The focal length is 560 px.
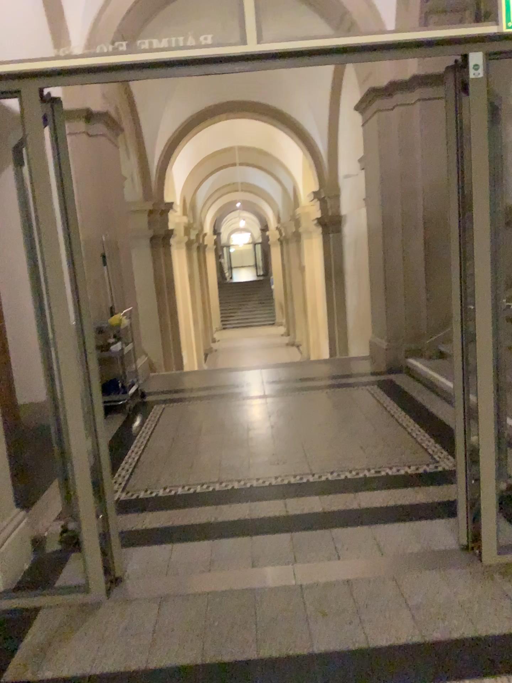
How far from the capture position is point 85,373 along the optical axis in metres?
2.42

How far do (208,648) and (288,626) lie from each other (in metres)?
0.31

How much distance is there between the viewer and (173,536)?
2953mm

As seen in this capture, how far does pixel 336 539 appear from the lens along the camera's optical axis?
279 centimetres

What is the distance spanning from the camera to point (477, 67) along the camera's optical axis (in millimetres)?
2180

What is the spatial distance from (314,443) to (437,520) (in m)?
1.40

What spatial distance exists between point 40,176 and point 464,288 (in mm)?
1798

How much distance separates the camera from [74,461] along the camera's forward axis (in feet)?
7.80

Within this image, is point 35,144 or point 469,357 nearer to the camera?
point 35,144

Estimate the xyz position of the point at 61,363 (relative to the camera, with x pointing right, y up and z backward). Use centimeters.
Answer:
(-80, -10, -231)

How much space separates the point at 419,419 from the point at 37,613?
314 cm

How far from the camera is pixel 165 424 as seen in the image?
16.1 ft

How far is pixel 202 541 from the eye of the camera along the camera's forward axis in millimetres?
2869

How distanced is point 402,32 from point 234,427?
327cm

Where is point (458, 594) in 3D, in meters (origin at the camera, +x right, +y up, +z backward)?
(0.82, -1.03, -2.28)

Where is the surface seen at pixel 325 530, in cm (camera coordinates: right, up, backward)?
(35, -98, -288)

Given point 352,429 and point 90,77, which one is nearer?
point 90,77

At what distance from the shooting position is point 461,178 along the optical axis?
2299 millimetres

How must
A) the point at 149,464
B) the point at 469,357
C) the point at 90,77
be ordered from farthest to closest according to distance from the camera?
the point at 149,464
the point at 469,357
the point at 90,77

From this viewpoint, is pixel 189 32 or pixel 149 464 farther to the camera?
pixel 149 464

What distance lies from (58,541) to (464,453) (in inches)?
83.0

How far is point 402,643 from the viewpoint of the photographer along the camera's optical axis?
80.1 inches

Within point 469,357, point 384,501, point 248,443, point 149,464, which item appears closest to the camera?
point 469,357
